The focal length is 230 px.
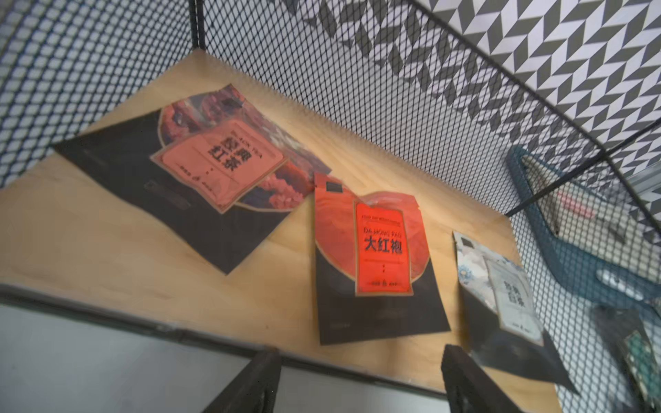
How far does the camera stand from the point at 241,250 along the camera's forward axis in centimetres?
12.3

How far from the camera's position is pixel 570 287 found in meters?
0.251

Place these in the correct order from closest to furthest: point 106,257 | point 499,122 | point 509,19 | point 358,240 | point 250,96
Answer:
point 106,257 → point 358,240 → point 250,96 → point 509,19 → point 499,122

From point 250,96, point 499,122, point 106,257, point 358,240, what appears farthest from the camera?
point 499,122

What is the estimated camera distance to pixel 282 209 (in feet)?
0.468

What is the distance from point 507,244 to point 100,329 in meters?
0.308

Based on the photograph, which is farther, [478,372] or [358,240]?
[358,240]

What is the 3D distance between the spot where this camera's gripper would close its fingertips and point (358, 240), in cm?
6.8

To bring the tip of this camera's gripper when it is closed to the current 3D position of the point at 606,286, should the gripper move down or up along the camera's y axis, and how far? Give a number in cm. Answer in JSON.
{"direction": "down", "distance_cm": 3.1}

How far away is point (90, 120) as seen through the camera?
11.8cm

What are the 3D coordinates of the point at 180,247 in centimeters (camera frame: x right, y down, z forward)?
(-7.7, 1.5, 11.0)

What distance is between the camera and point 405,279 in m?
0.157

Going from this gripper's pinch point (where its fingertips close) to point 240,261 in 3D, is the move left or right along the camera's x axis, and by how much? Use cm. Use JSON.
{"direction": "left", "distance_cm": 5.4}

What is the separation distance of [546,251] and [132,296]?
37.0 cm

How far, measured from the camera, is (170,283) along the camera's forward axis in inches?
4.03

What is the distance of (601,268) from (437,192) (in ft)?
0.893

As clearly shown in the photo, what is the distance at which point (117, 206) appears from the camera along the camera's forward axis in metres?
0.105

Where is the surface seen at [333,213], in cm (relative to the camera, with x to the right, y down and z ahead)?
(-0.6, -0.1, 15.3)

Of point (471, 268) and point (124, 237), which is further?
point (471, 268)

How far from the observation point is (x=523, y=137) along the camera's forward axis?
1.421 feet

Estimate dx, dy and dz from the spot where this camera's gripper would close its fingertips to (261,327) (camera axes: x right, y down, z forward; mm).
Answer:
(-39, 0, 15)

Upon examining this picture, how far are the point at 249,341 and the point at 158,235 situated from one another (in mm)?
63

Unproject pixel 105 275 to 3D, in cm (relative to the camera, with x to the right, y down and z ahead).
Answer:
(-9.7, 2.3, 9.4)

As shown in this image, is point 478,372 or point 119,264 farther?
point 119,264

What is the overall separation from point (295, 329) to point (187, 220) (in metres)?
0.075

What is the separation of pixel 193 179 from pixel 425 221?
16.3 centimetres

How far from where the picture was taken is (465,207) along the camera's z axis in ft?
0.791
